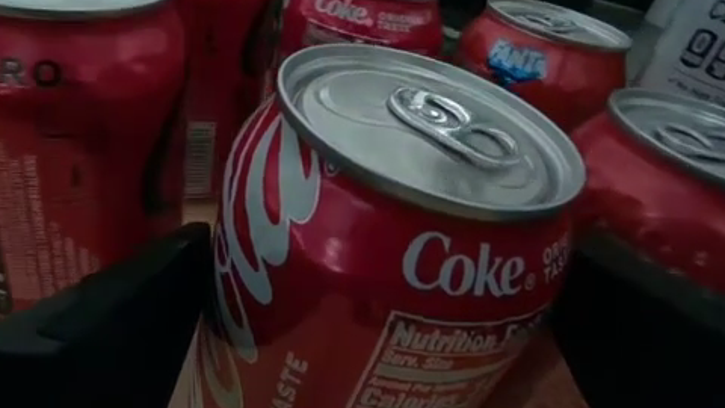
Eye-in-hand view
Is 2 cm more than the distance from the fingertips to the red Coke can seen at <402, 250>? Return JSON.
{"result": false}
